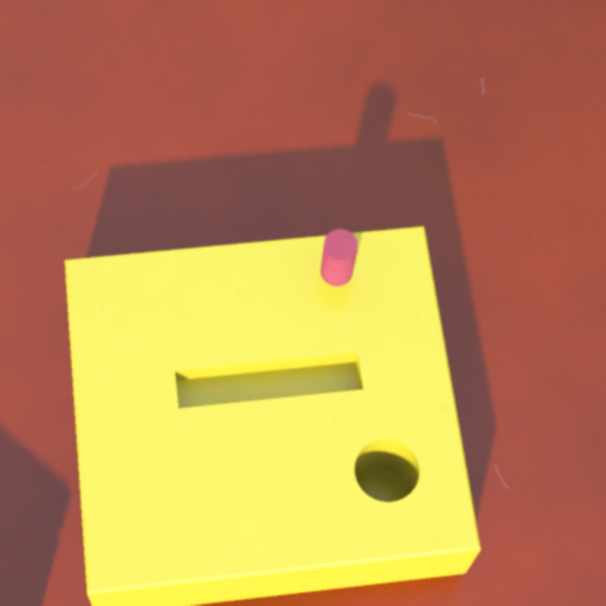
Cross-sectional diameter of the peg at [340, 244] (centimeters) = 0.8
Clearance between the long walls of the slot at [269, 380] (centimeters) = 0.9
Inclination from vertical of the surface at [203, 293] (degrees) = 90
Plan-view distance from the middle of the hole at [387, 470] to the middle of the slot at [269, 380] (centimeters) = 3.4
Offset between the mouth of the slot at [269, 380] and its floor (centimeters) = 0.6
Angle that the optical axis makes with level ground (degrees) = 67
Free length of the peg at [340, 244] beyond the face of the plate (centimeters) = 1.5
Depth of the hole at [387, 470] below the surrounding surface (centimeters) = 2.2
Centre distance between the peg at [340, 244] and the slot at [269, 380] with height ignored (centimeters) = 3.2
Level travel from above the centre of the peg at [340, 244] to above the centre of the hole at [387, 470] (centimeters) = 5.0
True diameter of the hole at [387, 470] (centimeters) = 1.5
